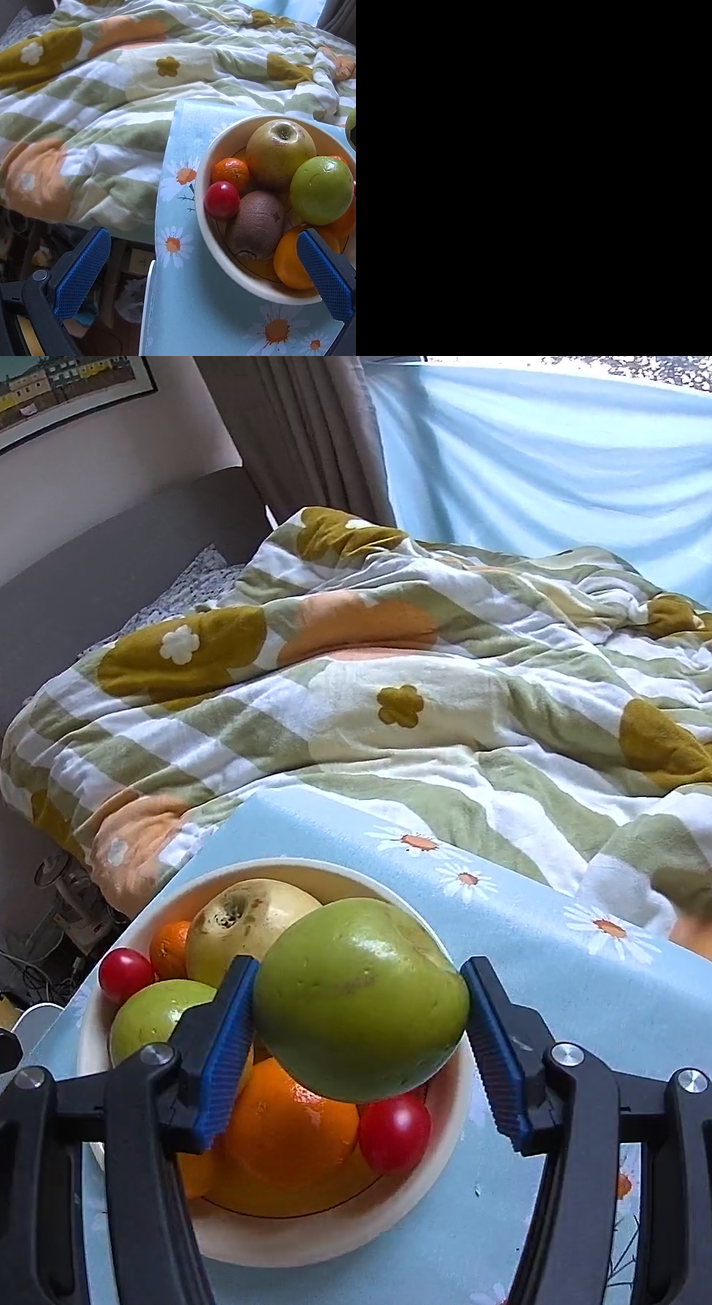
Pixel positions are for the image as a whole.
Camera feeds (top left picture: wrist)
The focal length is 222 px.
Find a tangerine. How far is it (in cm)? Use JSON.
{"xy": [230, 173], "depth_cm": 19.5}
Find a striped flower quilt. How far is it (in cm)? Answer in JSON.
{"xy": [134, 89], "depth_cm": 53.1}
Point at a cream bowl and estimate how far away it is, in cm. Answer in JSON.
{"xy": [206, 175], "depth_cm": 19.7}
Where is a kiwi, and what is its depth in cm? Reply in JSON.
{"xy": [256, 229], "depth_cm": 16.5}
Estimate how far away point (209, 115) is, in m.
0.280
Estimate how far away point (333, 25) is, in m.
0.999
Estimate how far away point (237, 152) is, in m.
0.233
